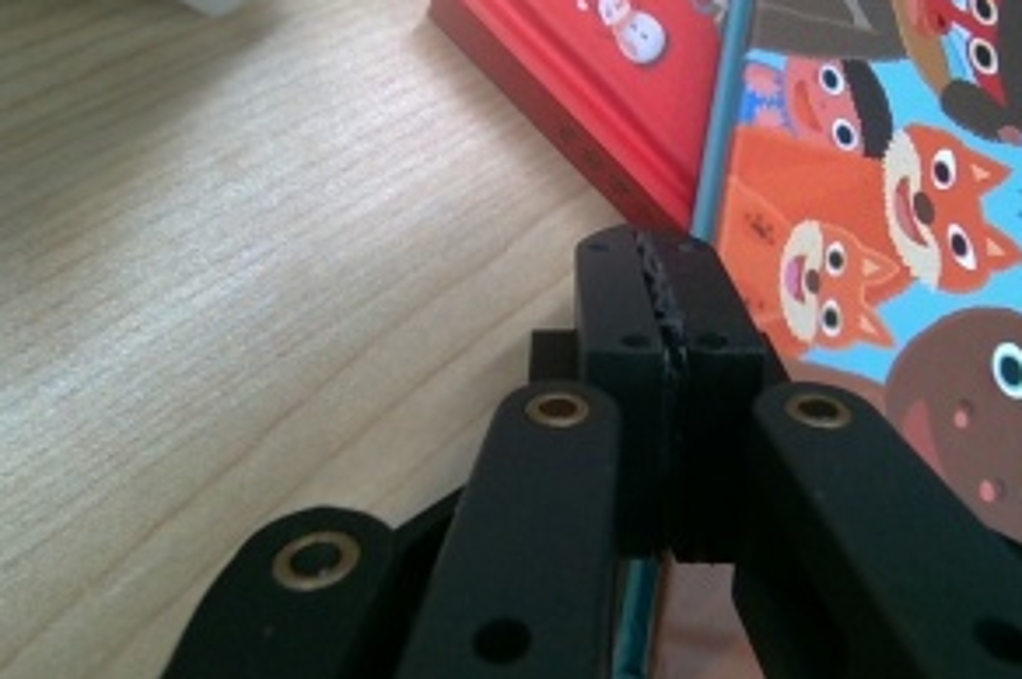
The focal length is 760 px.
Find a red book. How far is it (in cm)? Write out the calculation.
Position in the image: (582, 5)
Endpoints: (436, 0), (719, 47)
Span in the image = √((719 - 436)² + (47 - 0)²) = 287 px
Physical span ≈ 4.8 cm
Depth = focal length × physical span / span in the image = 760 × 4.8 / 287 = 12.7 cm
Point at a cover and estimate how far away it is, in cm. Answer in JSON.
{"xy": [1002, 194], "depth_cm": 14.3}
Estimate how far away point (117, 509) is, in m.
0.09
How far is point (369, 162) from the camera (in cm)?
11.4
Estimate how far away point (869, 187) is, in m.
0.13
